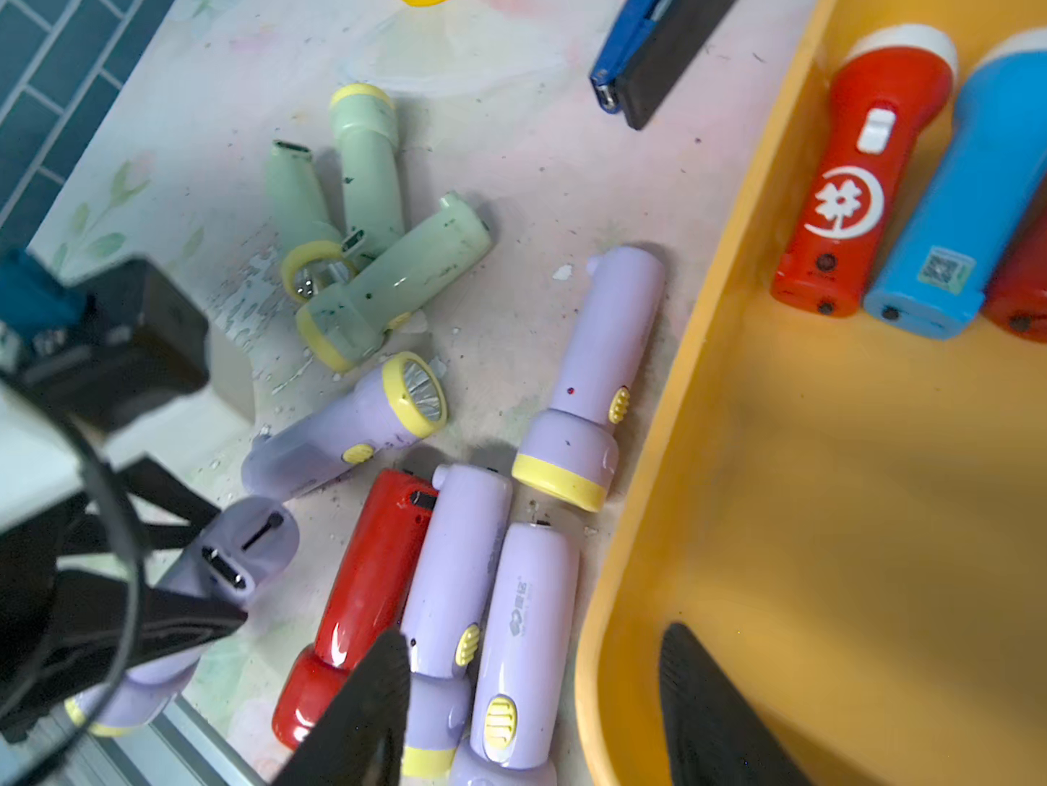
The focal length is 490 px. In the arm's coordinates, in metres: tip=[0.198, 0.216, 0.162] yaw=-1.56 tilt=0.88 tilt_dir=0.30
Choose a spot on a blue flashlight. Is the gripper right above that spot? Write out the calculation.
Blue flashlight: pixel (1037, 91)
Where the gripper would land: (598, 613)
Offset right in the image ~ 0.181 m
Offset up in the image ~ 0.183 m
Image right, in the arm's axes = (cos(yaw), sin(yaw)) = (cos(-1.56), sin(-1.56)) = (0.011, -1.000)
Image up, in the arm's axes = (-sin(yaw), cos(yaw)) = (1.000, 0.011)
Move = offset right * image right + offset up * image up = 0.181 * (0.011, -1.000) + 0.183 * (1.000, 0.011) = (0.185, -0.179) m
Goal = tip + move = (0.198, 0.216) + (0.185, -0.179) = (0.383, 0.037) m
Length of the move = sqrt(0.185**2 + (-0.179)**2) = 0.257 m
Lined up (within 0.02 m)? 0.257 >= 0.02, so no
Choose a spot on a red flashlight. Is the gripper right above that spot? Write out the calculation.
Red flashlight: pixel (897, 76)
Where the gripper would land: (598, 613)
Offset right in the image ~ 0.137 m
Offset up in the image ~ 0.204 m
Image right, in the arm's axes = (cos(yaw), sin(yaw)) = (cos(-1.56), sin(-1.56)) = (0.011, -1.000)
Image up, in the arm's axes = (-sin(yaw), cos(yaw)) = (1.000, 0.011)
Move = offset right * image right + offset up * image up = 0.137 * (0.011, -1.000) + 0.204 * (1.000, 0.011) = (0.206, -0.135) m
Goal = tip + move = (0.198, 0.216) + (0.206, -0.135) = (0.404, 0.081) m
Length of the move = sqrt(0.206**2 + (-0.135)**2) = 0.246 m
Lined up (within 0.02 m)? 0.246 >= 0.02, so no
